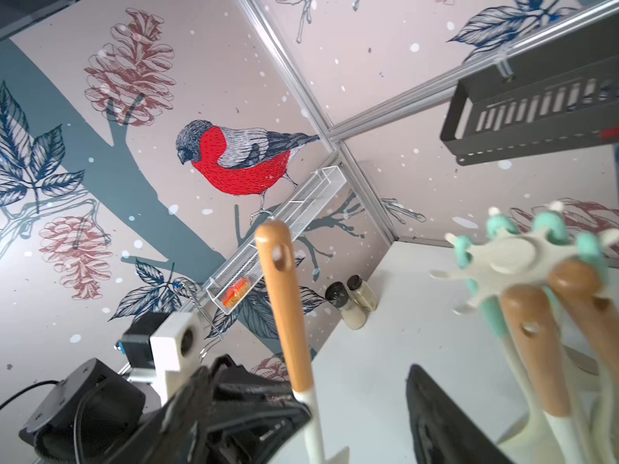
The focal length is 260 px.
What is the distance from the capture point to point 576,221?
536 millimetres

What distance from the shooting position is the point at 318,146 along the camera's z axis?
0.803 metres

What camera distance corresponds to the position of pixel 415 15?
18.63 inches

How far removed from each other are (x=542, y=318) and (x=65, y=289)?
733 millimetres

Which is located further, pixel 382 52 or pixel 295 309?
pixel 382 52

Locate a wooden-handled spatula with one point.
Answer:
(282, 301)

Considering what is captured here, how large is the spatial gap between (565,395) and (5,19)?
35.12 inches

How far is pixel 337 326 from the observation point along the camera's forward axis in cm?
80.5

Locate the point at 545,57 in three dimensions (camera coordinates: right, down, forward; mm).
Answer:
(323, -223, 359)

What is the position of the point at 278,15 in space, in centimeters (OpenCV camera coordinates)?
(-7.7, -50.3, 64.2)

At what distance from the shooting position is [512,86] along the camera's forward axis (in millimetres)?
409

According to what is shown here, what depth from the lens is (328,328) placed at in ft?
2.833

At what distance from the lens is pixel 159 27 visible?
0.573m

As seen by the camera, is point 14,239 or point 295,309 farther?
point 14,239

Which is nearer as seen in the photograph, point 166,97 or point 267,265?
point 267,265

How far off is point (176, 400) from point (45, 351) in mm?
676

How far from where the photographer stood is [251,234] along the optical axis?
2.302 feet

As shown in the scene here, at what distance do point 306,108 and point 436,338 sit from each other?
0.660m
